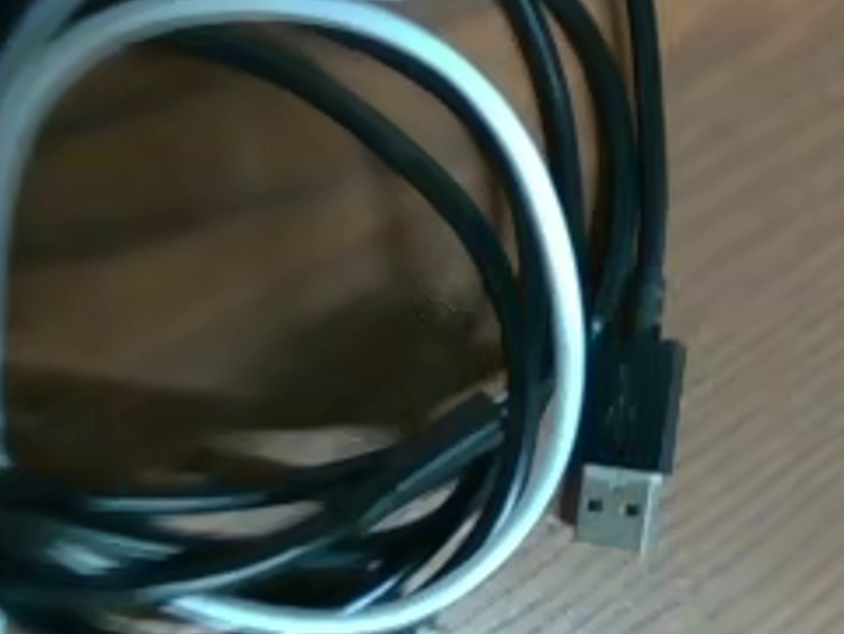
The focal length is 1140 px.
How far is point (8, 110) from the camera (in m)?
0.15
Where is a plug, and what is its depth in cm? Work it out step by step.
Position in the image: (632, 397)
Edges: (617, 549), (640, 336)
Apparent size = √((640 − 617)² + (549 − 336)²) = 214 px
Physical size ≈ 3.4 cm
Distance from the camera = focal length × physical size / apparent size = 1140 × 3.4 / 214 = 18.1 cm
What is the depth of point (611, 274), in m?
0.18
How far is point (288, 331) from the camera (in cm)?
16.6
